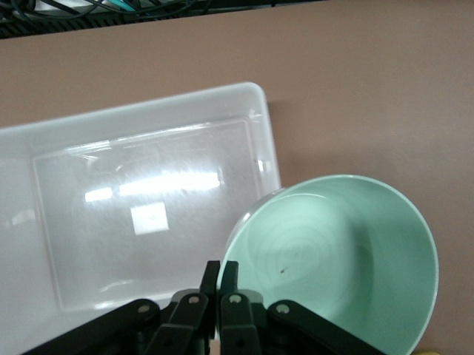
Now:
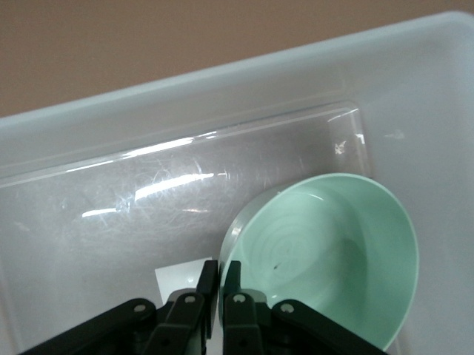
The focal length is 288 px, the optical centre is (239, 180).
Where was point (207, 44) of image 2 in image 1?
[165, 81]
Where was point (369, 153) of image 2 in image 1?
[254, 145]
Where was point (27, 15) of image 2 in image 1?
[67, 62]
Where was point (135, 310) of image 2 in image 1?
on the gripper
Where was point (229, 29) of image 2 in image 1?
[178, 73]
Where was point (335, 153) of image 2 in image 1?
[235, 145]
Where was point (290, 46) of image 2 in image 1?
[212, 84]
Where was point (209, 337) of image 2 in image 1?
on the gripper
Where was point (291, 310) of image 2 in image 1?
on the gripper
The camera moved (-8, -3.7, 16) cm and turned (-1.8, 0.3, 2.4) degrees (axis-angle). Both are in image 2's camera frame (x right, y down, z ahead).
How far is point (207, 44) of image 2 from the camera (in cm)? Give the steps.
Same point in image 1: (165, 81)
Lens distortion: small
With the camera's turn undone = (165, 81) rotated by (1.8, -0.3, -2.4) degrees = (158, 74)
Shift in x = 158 - 207 = -49 px
Pixels from centre = 158 - 239 = -81 px
Depth = (focal length * move right - pixels from centre * move ahead) / shift = (288 * (-8) - (-81) * 16) / (-49) = (-2304 - (-1296)) / (-49) = -1008 / (-49) = 20.6 cm
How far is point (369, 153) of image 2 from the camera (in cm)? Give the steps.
Same point in image 1: (254, 145)
Lens distortion: small
With the camera's turn undone = (254, 145) rotated by (1.8, -0.3, -2.4) degrees = (251, 135)
Shift in x = 251 - 369 = -118 px
Pixels from centre = 251 - 239 = 12 px
Depth = (focal length * move right - pixels from centre * move ahead) / shift = (288 * (-8) - 12 * 16) / (-118) = (-2304 - 192) / (-118) = -2496 / (-118) = 21.2 cm
